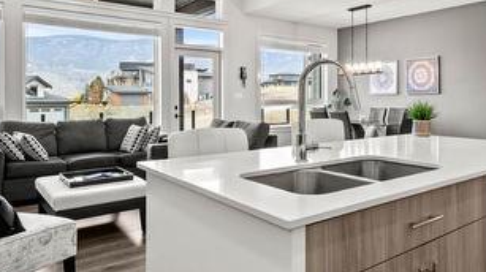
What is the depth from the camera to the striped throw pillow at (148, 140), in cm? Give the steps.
Edges: (145, 126), (145, 151)
Real size parallel to the image plane ≈ 33.1 cm
Size in the image = 151 − 126 = 25 px
Focal length ≈ 390 px
Depth = focal length × real size ÷ size in the image = 390 × 33.1 ÷ 25 = 516.4 cm
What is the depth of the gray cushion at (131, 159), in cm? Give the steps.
Edges: (118, 159), (147, 157)
Real size parallel to the image plane ≈ 36.3 cm
Size in the image = √((147 − 118)² + (159 − 157)²) = 29 px
Depth = focal length × real size ÷ size in the image = 390 × 36.3 ÷ 29 = 488.2 cm
